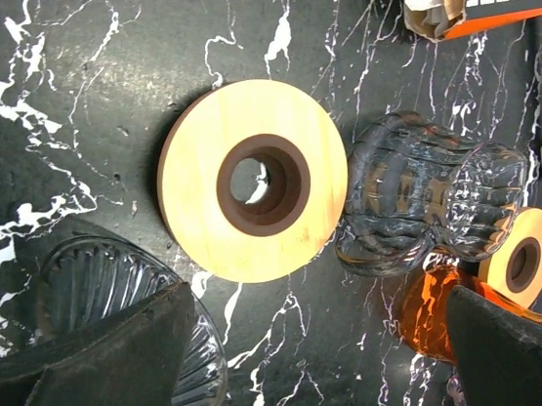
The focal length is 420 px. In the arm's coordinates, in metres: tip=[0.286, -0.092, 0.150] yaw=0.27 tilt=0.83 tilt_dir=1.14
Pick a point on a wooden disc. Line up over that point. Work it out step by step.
Wooden disc: at (258, 121)
Where the gripper would land: (207, 226)
Offset right in the image ≈ 0.033 m
Offset up in the image ≈ 0.056 m
Image right, in the arm's axes = (cos(yaw), sin(yaw)) = (cos(0.27), sin(0.27)) = (0.964, 0.267)
Image up, in the arm's axes = (-sin(yaw), cos(yaw)) = (-0.267, 0.964)
Move = offset right × image right + offset up × image up = 0.033 × (0.964, 0.267) + 0.056 × (-0.267, 0.964) = (0.017, 0.063) m
New position = tip + move = (0.286, -0.092) + (0.017, 0.063) = (0.303, -0.029) m
Length of the move = √(0.017² + 0.063²) = 0.065 m
Lined up to begin with (within 0.02 m)? 0.065 ≥ 0.02, so no
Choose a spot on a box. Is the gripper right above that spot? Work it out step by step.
Box: at (439, 20)
Where the gripper would land: (207, 226)
Offset right in the image ≈ 0.165 m
Offset up in the image ≈ 0.123 m
Image right, in the arm's axes = (cos(yaw), sin(yaw)) = (cos(0.27), sin(0.27)) = (0.964, 0.267)
Image up, in the arm's axes = (-sin(yaw), cos(yaw)) = (-0.267, 0.964)
Move = offset right × image right + offset up × image up = 0.165 × (0.964, 0.267) + 0.123 × (-0.267, 0.964) = (0.126, 0.163) m
New position = tip + move = (0.286, -0.092) + (0.126, 0.163) = (0.412, 0.071) m
Length of the move = √(0.126² + 0.163²) = 0.206 m
Lined up (within 0.02 m)? 0.206 ≥ 0.02, so no
